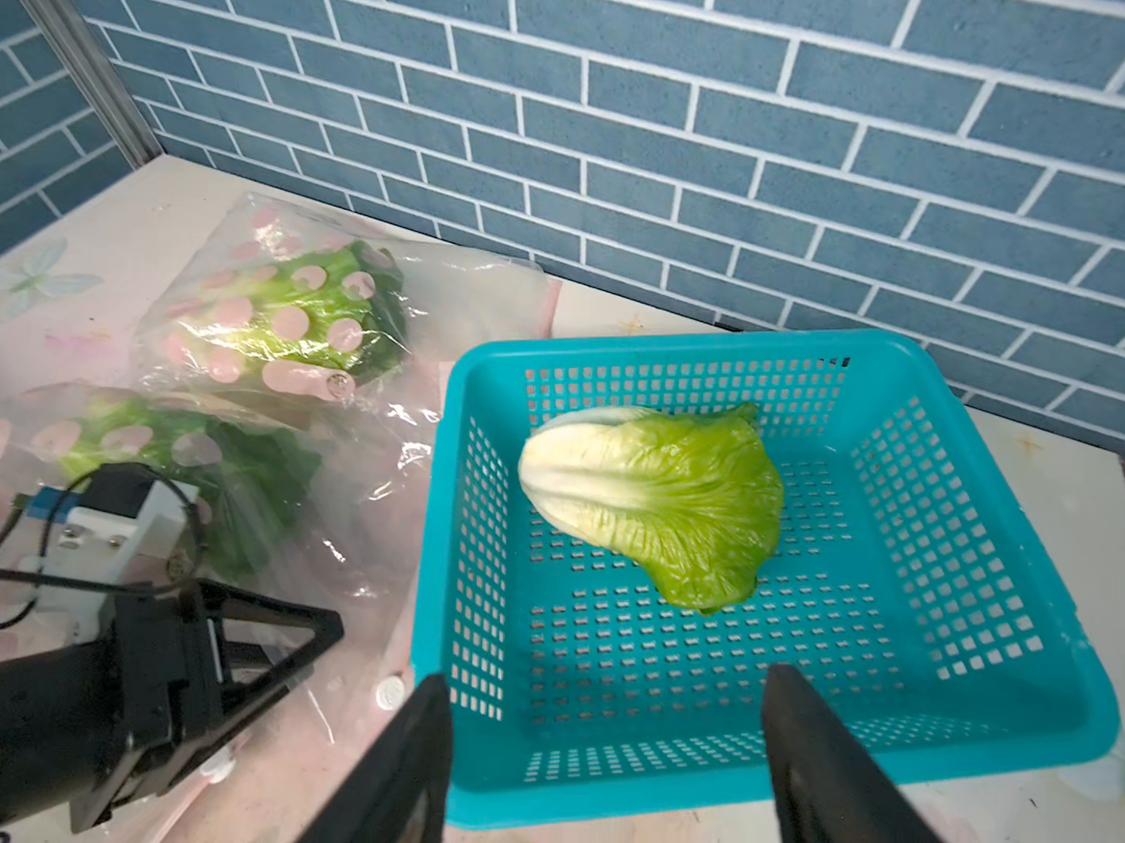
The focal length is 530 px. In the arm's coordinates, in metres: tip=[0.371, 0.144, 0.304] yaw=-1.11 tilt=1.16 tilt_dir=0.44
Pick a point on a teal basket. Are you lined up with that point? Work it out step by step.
Teal basket: pixel (898, 551)
Spot straight below the gripper: (578, 792)
Error right in the picture ≈ 0.235 m
Error up in the picture ≈ 0.146 m
Picture right, in the arm's axes = (cos(yaw), sin(yaw)) = (cos(-1.11), sin(-1.11)) = (0.445, -0.896)
Picture up, in the arm's axes = (-sin(yaw), cos(yaw)) = (0.896, 0.445)
Move = error right * picture right + error up * picture up = 0.235 * (0.445, -0.896) + 0.146 * (0.896, 0.445) = (0.235, -0.146) m
New position = tip + move = (0.371, 0.144) + (0.235, -0.146) = (0.606, -0.002) m
Length of the move = sqrt(0.235^2 + (-0.146)^2) = 0.277 m
Lined up (within 0.02 m)? 0.277 >= 0.02, so no
